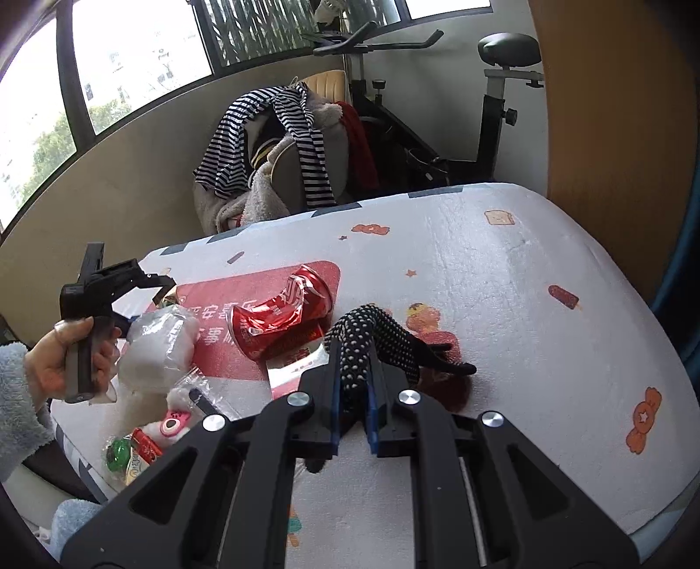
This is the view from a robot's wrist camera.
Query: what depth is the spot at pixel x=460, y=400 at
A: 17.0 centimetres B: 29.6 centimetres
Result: A: 17.0 centimetres
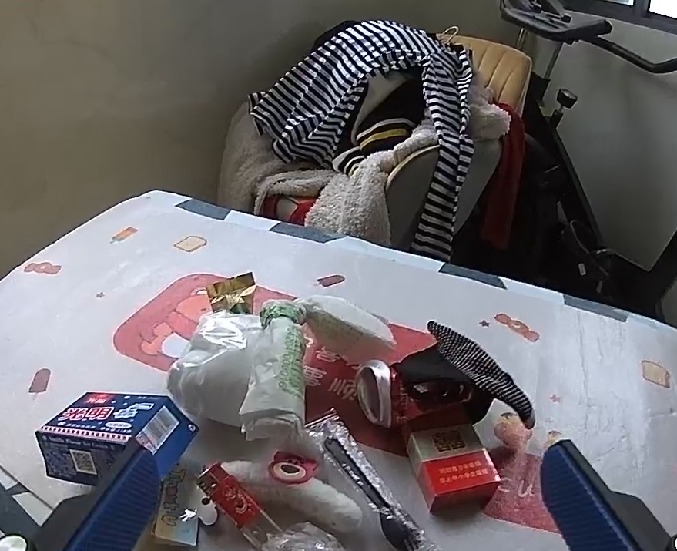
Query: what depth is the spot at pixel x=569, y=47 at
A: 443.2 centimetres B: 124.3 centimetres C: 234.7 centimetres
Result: B: 124.3 centimetres
